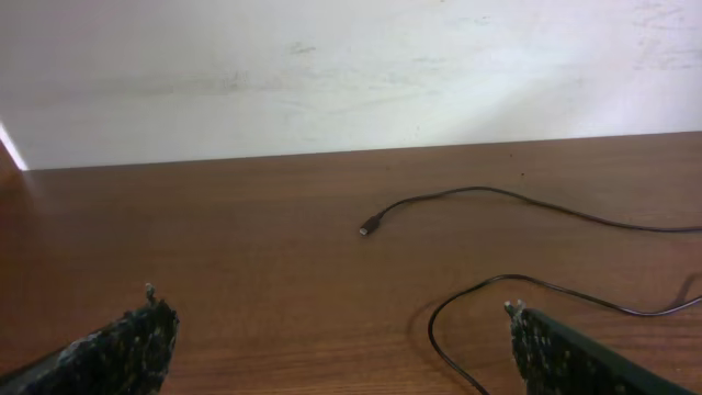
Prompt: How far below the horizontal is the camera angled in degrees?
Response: 30

